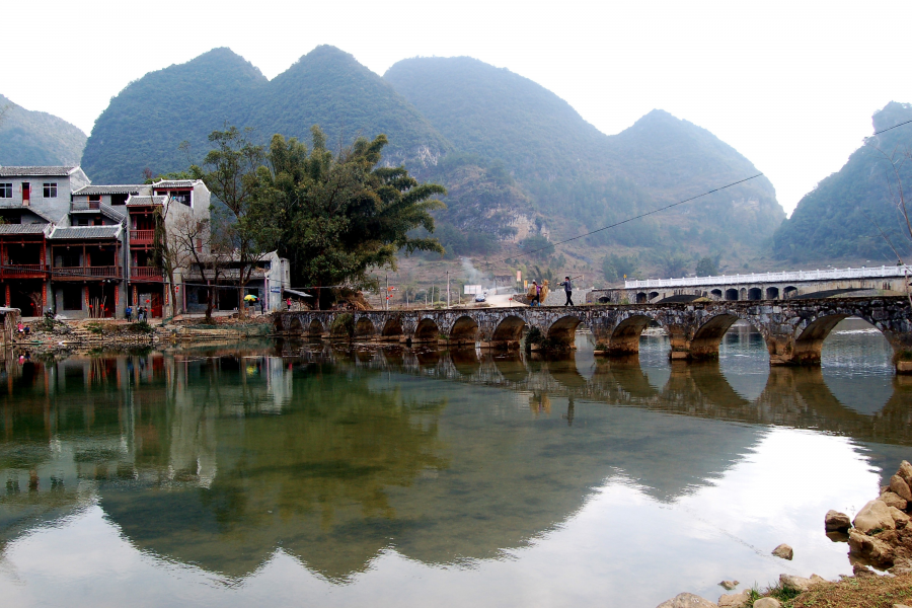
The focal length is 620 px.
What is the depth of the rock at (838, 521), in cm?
716.4
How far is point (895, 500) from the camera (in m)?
6.992
